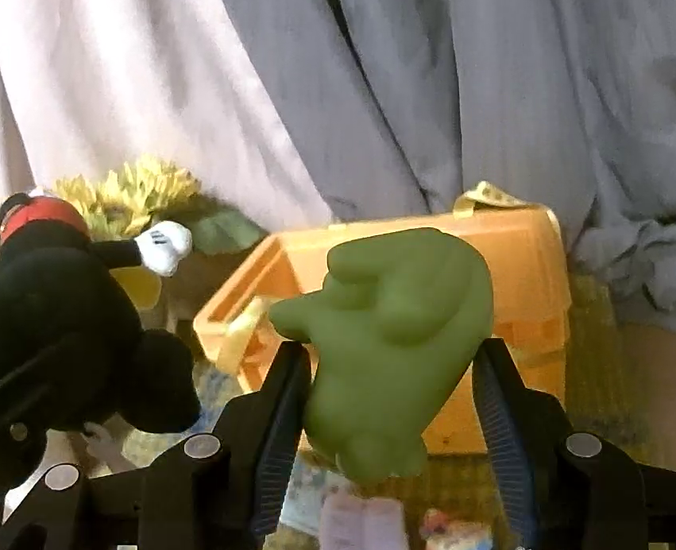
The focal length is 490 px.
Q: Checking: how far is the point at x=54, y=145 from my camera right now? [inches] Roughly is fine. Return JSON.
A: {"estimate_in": 21}
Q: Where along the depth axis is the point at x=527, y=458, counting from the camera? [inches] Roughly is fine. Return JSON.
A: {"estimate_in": 3}
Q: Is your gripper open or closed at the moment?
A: Partly open, around an object.
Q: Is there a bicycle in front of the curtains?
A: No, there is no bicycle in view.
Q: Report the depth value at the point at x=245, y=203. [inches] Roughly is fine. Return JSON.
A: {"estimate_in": 23}
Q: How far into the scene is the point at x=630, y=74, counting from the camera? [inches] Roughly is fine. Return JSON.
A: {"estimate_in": 14}
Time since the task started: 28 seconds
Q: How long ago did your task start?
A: 28 seconds ago.
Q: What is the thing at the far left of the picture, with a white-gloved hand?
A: It looks like a Mickey Mouse plush toy, mostly black with some red.
